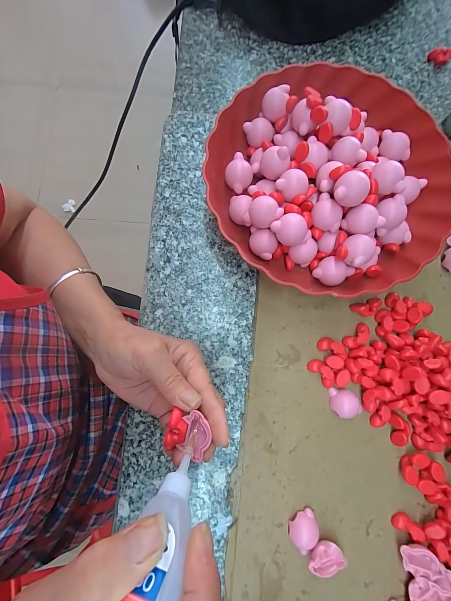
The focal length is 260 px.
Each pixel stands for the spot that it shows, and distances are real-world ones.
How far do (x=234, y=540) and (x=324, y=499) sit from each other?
94 mm

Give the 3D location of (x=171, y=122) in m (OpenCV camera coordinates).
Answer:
(-0.064, -0.209, 0.313)

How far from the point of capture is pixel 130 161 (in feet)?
3.717

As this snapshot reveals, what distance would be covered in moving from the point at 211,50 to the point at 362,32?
21.5cm

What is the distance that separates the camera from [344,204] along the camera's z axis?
239mm

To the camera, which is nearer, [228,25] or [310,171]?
[310,171]

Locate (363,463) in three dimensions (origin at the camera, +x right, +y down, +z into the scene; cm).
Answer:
(13.8, 16.4, 25.3)

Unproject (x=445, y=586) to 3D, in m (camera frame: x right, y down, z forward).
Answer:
(0.195, 0.255, 0.220)

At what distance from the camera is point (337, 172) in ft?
0.779

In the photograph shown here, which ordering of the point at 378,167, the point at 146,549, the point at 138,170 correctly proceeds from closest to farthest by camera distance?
the point at 146,549
the point at 378,167
the point at 138,170

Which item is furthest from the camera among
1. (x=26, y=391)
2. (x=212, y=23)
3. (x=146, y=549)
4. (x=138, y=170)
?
(x=138, y=170)

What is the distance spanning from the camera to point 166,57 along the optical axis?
1.132m

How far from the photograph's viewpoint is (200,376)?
8.57 inches

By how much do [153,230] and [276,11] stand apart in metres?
0.336

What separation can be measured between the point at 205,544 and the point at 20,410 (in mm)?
136

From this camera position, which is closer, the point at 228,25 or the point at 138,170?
the point at 228,25

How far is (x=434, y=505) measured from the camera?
0.811ft

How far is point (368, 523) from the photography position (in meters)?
0.244

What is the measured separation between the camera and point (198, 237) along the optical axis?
0.956 feet

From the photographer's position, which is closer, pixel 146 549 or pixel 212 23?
pixel 146 549

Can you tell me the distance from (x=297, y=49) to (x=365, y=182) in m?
0.279

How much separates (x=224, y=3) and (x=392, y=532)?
66.2 cm

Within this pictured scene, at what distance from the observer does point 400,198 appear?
24.3 centimetres
